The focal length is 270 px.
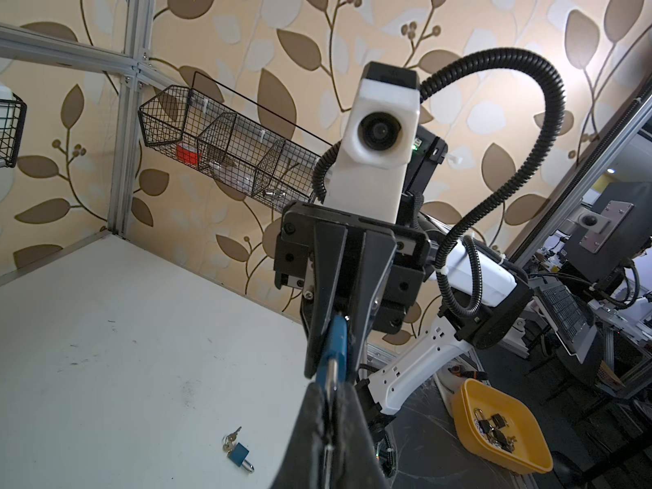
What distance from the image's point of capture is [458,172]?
648 mm

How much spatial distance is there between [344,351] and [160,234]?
2.913 ft

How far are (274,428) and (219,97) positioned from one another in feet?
2.28

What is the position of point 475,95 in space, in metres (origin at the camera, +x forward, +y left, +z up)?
(0.584, -0.327, 0.303)

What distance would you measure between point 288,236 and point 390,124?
0.281 ft

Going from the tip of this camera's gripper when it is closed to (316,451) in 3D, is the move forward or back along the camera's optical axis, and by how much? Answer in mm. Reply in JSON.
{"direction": "back", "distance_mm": 28}

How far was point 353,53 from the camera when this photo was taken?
59.0cm

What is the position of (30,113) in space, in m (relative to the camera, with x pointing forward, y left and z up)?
(0.503, 0.532, 0.222)

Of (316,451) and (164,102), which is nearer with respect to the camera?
(316,451)

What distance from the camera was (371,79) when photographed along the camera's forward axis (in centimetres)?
13.5

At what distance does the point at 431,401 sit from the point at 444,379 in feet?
0.32

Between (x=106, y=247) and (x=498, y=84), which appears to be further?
(x=106, y=247)

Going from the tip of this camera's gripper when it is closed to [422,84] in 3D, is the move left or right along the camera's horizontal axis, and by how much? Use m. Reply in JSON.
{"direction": "right", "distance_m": 0.049}

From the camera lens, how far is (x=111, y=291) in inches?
24.91

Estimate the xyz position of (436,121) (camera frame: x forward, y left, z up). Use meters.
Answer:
(0.613, -0.253, 0.261)

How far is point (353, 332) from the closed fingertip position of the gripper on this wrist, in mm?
33

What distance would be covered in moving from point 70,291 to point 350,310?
0.72 meters

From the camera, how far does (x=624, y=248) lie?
51.4 cm

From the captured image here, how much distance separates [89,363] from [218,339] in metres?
0.23

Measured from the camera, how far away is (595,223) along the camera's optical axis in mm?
598

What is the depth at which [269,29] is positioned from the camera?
59.5 centimetres

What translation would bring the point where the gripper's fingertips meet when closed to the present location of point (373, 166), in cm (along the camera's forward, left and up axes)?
(5.0, -2.4, 8.9)

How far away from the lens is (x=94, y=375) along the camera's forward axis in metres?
0.49

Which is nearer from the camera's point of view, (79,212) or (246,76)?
(246,76)

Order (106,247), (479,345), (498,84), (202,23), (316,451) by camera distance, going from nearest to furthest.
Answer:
(316,451)
(479,345)
(498,84)
(202,23)
(106,247)

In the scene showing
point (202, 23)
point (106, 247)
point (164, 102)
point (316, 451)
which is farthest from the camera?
point (106, 247)

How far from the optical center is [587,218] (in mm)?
607
